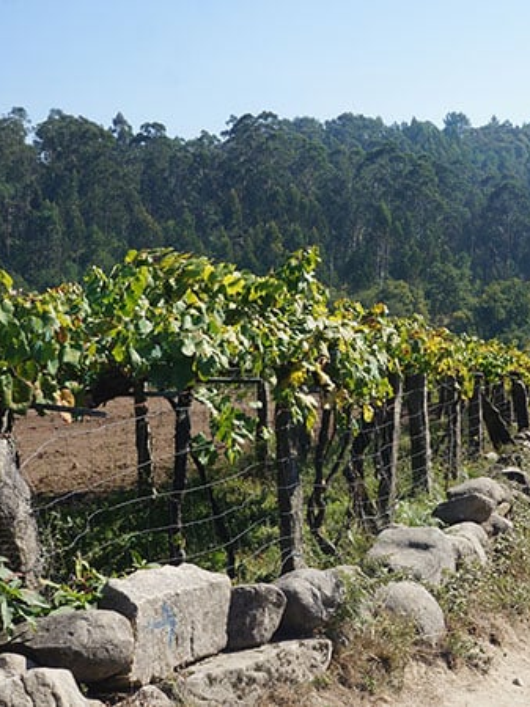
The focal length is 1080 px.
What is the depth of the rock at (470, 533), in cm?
863.7
